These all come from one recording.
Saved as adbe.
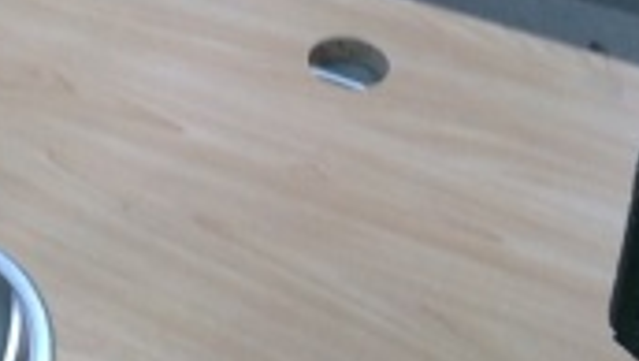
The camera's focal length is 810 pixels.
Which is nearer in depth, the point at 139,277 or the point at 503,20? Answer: The point at 139,277 is closer.
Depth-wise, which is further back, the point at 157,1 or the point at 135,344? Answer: The point at 157,1, it's more distant.
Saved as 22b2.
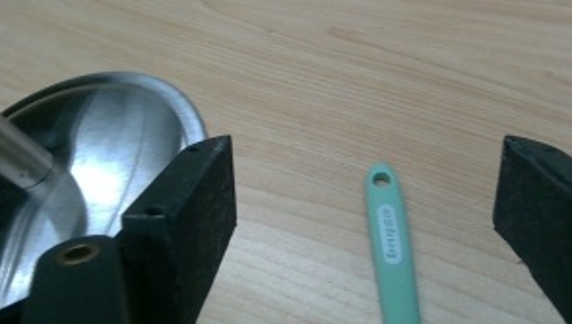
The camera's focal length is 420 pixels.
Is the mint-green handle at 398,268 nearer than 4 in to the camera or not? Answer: no
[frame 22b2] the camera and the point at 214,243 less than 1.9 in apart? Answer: no
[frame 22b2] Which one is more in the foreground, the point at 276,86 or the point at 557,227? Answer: Closer: the point at 557,227
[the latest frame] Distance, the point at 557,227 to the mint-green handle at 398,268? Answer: Roughly 3.3 in in a straight line.
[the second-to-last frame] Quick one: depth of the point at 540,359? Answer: About 15.0 in.
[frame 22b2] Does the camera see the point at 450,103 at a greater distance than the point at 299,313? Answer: yes
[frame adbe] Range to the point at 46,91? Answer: About 17.8 in from the camera.
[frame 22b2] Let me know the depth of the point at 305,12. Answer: 9.8 in.
